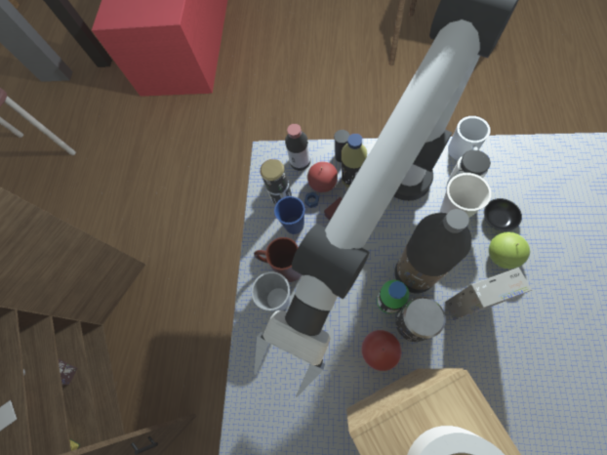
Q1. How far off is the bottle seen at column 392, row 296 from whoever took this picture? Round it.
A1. I'd say 66 cm.

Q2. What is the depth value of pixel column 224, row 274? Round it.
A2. I'd estimate 161 cm.

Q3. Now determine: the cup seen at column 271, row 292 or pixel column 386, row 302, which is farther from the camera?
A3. The farther one is the cup seen at column 271, row 292.

